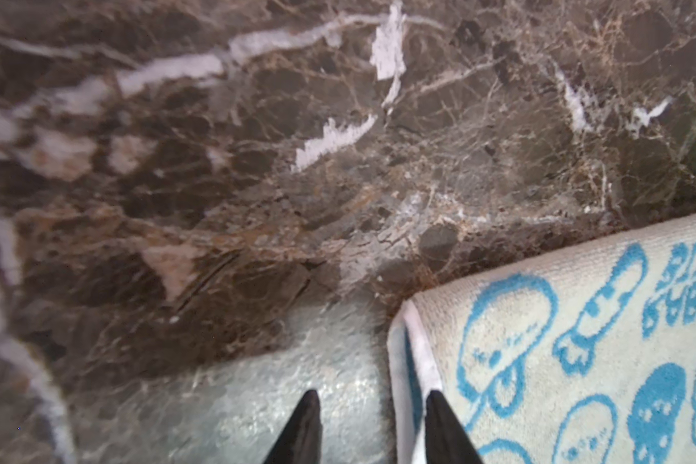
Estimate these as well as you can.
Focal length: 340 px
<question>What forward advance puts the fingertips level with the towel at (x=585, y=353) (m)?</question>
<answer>0.052 metres</answer>
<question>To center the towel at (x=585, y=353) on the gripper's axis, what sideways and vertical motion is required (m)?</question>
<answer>right 0.101 metres, then down 0.037 metres</answer>
